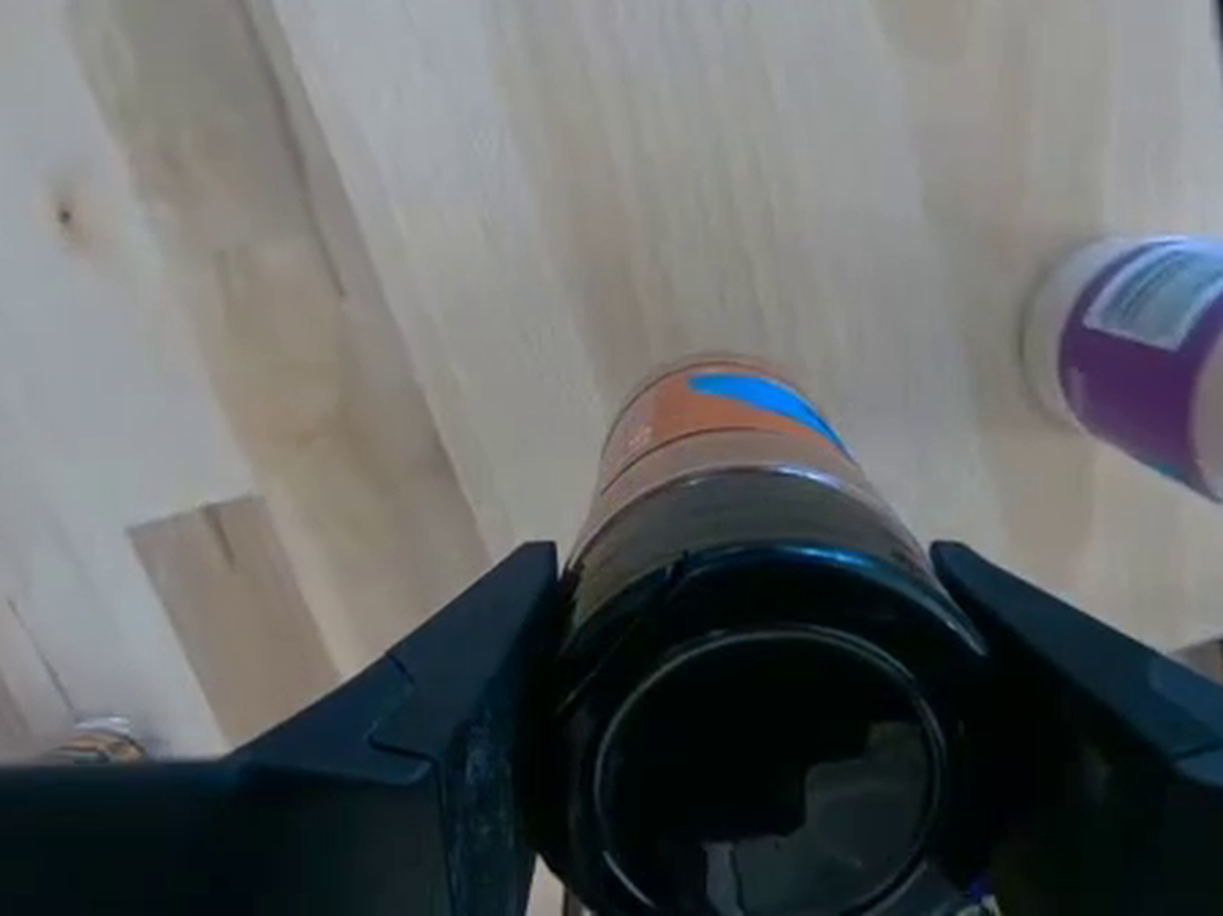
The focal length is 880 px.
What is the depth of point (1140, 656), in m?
0.074
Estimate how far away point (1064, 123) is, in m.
0.197
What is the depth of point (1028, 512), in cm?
22.0
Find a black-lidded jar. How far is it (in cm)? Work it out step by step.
Pixel: (762, 756)
Edges: (566, 636), (977, 636)
Size in pixels = 977 - 566 = 411 px
True size ~ 3.5 cm
Depth = focal length * true size / size in pixels = 880 * 3.5 / 411 = 7.5 cm
